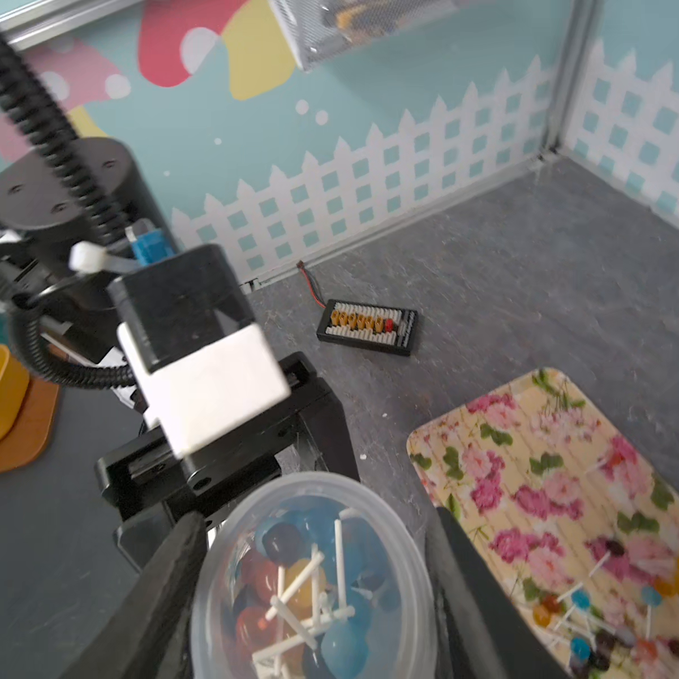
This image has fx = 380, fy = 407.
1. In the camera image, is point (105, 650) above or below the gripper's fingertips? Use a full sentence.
Point (105, 650) appears below the gripper's fingertips in the camera image.
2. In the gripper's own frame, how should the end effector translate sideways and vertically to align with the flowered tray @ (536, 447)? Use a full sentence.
The in-plane displacement from the gripper axis to the flowered tray @ (536, 447) amounts to 26.2 centimetres to the right and 22.1 centimetres down.
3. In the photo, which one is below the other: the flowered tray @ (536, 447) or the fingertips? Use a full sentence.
In the photo, the fingertips are below the flowered tray @ (536, 447).
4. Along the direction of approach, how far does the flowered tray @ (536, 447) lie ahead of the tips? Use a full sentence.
The approach depth from the fingertips to the flowered tray @ (536, 447) is about 27.3 centimetres.
